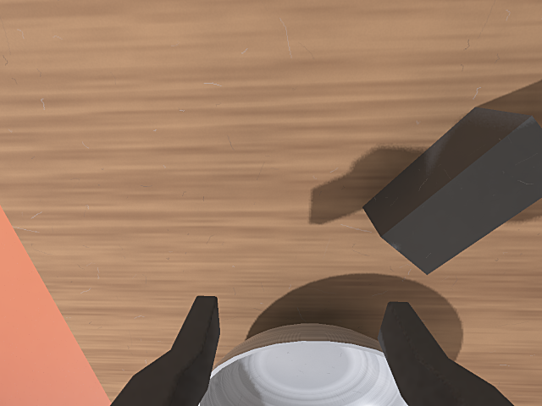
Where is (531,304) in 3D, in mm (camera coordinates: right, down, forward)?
(174, 68, 169)

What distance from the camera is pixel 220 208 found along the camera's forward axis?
0.146 m

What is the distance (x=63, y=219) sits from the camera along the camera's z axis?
0.153 metres

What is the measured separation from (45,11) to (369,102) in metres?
0.146

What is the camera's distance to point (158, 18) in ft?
0.349

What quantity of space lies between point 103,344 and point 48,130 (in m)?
0.172

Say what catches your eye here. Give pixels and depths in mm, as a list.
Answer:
- bowl (304, 370): 205 mm
- block (461, 187): 103 mm

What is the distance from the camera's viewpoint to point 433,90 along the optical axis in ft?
0.376

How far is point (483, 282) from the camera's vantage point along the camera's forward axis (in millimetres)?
163

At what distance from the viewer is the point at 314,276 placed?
16.5 centimetres

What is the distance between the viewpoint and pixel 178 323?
7.53 inches

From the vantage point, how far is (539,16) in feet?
0.332

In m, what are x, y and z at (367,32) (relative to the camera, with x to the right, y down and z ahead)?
(0.040, -0.071, 0.106)

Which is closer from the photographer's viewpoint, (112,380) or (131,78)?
(131,78)

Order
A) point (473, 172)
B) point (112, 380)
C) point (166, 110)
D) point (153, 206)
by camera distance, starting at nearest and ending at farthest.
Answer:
1. point (473, 172)
2. point (166, 110)
3. point (153, 206)
4. point (112, 380)

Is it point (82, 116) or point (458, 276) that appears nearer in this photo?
point (82, 116)

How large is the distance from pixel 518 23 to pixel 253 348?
7.61 inches

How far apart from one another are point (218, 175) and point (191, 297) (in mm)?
95
